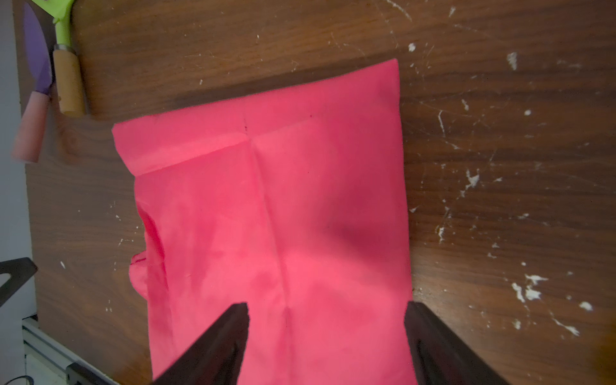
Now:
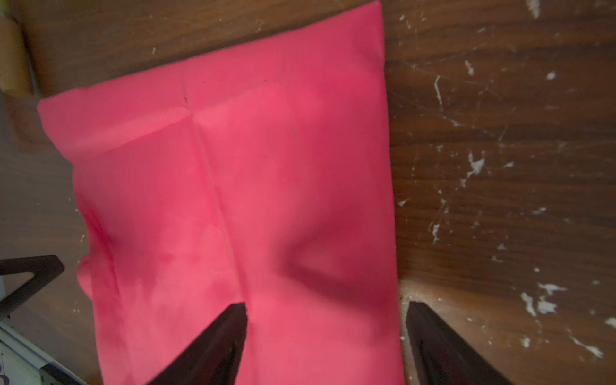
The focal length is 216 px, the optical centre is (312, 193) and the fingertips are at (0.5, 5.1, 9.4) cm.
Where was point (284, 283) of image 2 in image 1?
[319, 273]
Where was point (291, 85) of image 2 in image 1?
[329, 119]
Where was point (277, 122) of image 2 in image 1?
[318, 146]
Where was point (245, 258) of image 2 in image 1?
[286, 253]
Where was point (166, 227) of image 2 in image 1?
[219, 228]
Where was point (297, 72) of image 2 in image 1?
[334, 109]
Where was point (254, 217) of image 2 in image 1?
[295, 220]
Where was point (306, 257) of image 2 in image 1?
[338, 252]
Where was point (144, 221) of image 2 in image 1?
[199, 223]
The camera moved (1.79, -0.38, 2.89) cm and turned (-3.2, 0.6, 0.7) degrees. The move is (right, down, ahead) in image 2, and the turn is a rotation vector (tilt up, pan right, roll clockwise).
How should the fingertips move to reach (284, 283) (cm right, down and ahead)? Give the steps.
Same point in image 1: (319, 273)
Lens distortion: small
With the camera's turn undone = (319, 273) rotated by (3.2, -0.6, -0.7) degrees = (318, 259)
Disparity in x = 318 - 284 = 34 px
Pixels from centre = 318 - 312 = 6 px
Depth = (focal length × move right - pixels from centre × move ahead) / disparity = (216 × 1.79 - 6 × 2.89) / 34 = (386.64 - 17.34) / 34 = 369.3 / 34 = 10.9 cm
Right of the camera ≈ -1.4 cm
Down from the camera ≈ 4.2 cm
Offset = (right, down, depth) - fingertips = (-1.4, 4.2, 10.9) - (0.5, 5.1, 9.4) = (-1.9, -0.9, 1.5) cm
If I closed now, would that point be between the fingertips? no
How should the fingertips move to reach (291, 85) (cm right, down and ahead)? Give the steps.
Same point in image 1: (329, 119)
Lens distortion: small
With the camera's turn undone = (329, 119) rotated by (3.2, -0.6, -0.7) degrees = (326, 105)
Disparity in x = 326 - 291 = 35 px
Pixels from centre = 326 - 312 = 14 px
Depth = (focal length × move right - pixels from centre × move ahead) / disparity = (216 × 1.79 - 14 × 2.89) / 35 = (386.64 - 40.46) / 35 = 346.18 / 35 = 9.9 cm
Right of the camera ≈ -0.9 cm
Down from the camera ≈ -4.6 cm
Offset = (right, down, depth) - fingertips = (-0.9, -4.6, 9.9) - (0.5, 5.1, 9.4) = (-1.4, -9.7, 0.5) cm
If I closed now, would that point be between the fingertips? no
